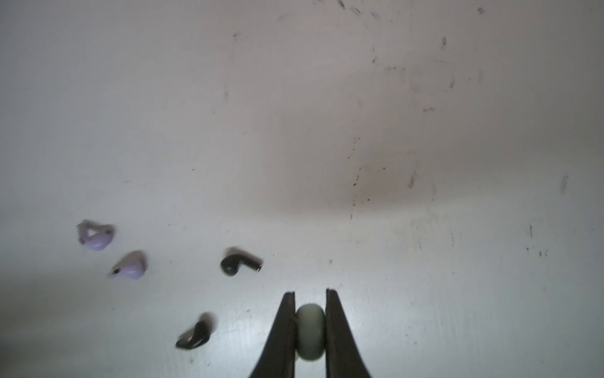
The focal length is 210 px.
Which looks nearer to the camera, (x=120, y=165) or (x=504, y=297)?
(x=504, y=297)

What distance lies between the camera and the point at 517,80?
17.4 centimetres

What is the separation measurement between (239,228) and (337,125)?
0.12 metres

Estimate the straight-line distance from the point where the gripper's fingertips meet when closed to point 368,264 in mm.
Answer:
95

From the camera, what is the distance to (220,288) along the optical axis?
18.1 centimetres

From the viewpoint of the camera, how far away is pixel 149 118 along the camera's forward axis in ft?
0.63

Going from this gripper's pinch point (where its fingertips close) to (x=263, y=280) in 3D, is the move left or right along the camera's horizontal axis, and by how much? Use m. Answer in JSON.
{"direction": "left", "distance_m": 0.038}

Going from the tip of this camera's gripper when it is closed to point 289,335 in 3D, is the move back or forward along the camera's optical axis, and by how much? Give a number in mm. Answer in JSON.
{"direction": "back", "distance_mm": 26}

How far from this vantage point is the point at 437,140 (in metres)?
0.17

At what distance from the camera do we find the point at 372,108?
180 mm

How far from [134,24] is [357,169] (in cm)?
24.2

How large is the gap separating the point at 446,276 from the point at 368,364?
9.1 cm

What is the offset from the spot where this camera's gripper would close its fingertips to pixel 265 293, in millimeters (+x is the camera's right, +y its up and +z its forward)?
(-36, -36, 84)

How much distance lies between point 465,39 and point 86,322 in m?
0.40

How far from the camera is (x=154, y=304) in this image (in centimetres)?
18.4

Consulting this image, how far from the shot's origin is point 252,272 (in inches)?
7.08

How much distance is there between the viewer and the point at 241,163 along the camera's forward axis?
185 millimetres

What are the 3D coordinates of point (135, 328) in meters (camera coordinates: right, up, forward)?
(-0.152, -0.118, 0.184)

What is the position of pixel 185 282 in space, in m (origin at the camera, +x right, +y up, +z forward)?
(-0.108, -0.080, 0.183)

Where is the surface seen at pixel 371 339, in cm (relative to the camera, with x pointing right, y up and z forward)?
(5.0, -11.9, 17.2)

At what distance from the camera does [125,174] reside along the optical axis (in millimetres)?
191

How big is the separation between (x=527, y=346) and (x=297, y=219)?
202 millimetres

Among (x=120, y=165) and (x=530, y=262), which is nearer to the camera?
(x=530, y=262)

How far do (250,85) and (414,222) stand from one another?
17.8 centimetres
